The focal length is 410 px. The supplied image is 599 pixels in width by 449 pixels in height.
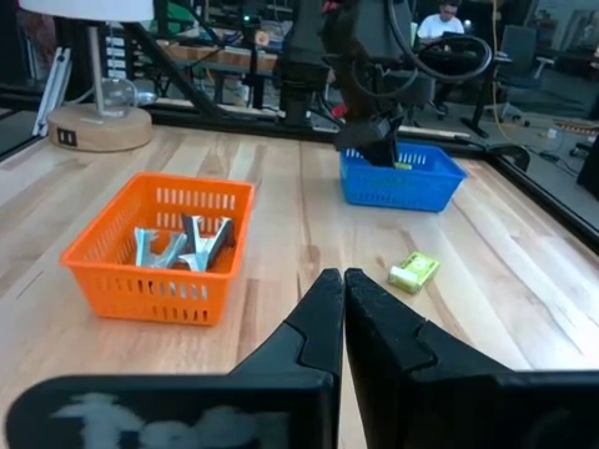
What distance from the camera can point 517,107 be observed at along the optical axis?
161.55 inches

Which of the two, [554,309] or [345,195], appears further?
[345,195]

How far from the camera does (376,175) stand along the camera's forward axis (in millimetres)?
482

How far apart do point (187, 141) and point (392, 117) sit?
1.085ft

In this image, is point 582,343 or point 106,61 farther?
point 106,61

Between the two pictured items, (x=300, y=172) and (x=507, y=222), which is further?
(x=300, y=172)

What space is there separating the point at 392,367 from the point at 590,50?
15.385 feet

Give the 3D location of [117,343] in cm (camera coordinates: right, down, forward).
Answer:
(-12.4, 8.1, 28.0)

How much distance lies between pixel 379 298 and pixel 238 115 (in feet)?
2.358

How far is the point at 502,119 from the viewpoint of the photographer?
421.9 cm

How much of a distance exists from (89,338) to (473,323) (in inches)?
11.70

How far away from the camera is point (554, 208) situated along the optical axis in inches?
21.90

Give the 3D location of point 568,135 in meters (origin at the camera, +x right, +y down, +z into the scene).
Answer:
(2.560, -0.850, 3.736)

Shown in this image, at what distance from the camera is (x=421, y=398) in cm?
5.6

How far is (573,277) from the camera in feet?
1.386

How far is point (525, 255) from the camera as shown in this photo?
17.88 inches

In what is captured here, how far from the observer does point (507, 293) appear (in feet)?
1.255
